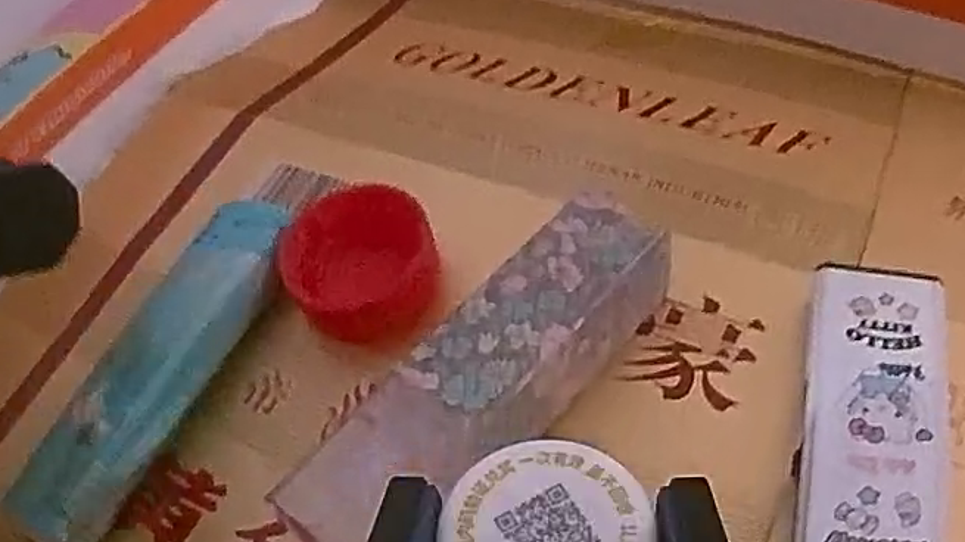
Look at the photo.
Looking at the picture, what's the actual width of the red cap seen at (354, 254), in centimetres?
3.0 cm
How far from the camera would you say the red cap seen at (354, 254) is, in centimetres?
17.7 cm
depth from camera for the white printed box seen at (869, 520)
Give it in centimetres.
12.9 cm
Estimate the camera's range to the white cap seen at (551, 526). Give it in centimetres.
11.5 cm
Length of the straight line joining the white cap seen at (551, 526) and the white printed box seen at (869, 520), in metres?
0.050 m
